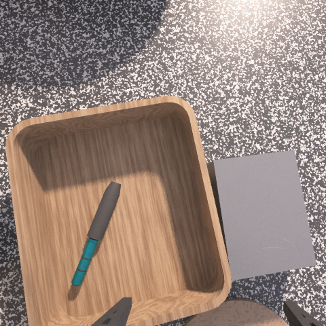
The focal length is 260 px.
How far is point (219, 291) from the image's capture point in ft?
0.485

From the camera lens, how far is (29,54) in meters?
0.200

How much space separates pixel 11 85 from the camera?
0.197 meters

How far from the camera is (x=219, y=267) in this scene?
0.155m

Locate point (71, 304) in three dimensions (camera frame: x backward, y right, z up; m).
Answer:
(-0.173, -0.057, -0.089)

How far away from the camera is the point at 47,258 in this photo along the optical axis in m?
0.169

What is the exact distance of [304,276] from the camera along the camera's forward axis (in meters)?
0.175

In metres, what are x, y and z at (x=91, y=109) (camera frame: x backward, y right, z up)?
(-0.160, -0.041, 0.032)

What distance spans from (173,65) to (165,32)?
0.091 ft

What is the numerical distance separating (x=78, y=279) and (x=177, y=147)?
0.105m

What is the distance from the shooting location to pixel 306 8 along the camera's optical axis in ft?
0.670

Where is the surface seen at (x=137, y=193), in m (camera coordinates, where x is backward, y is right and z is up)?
(-0.182, -0.017, -0.021)

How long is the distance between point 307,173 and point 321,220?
36 millimetres

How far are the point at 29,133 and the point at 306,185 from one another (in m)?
0.190

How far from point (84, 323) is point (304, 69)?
234mm

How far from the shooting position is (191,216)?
179mm

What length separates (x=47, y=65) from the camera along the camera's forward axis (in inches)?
7.83
